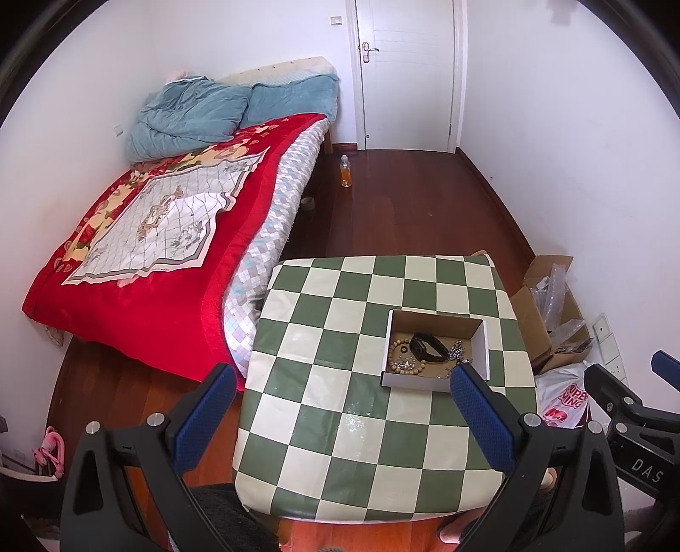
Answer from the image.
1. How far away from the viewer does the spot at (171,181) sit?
43.9 inches
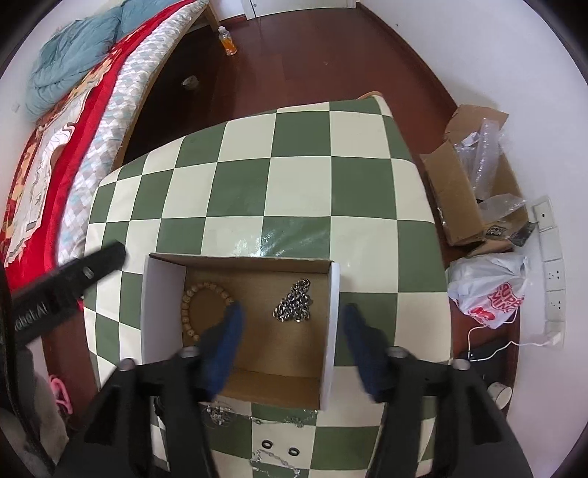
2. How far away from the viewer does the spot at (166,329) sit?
8.5 inches
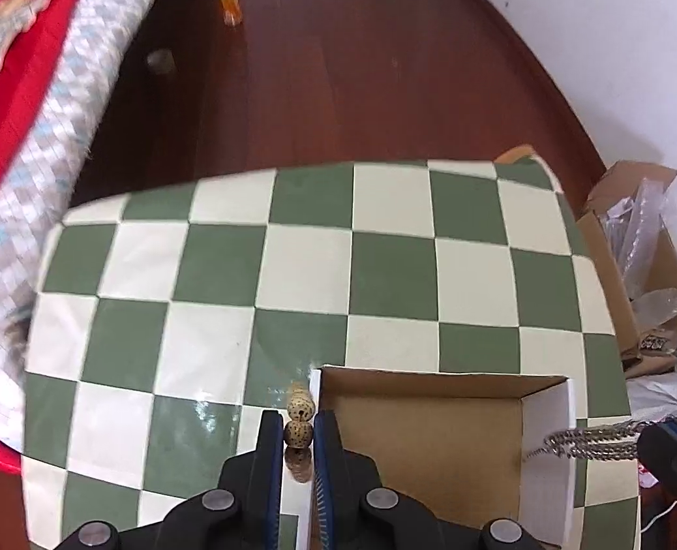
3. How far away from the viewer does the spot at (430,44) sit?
49.7 inches
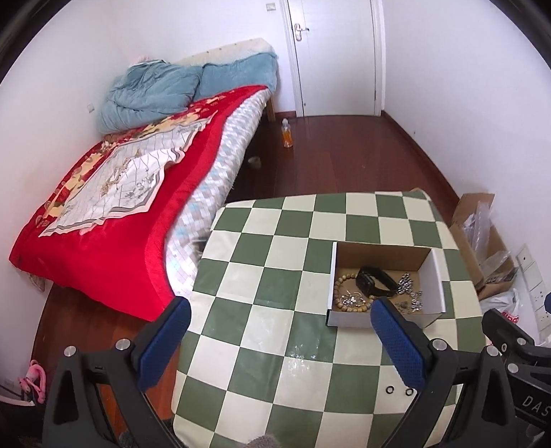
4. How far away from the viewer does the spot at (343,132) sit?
71.6 inches
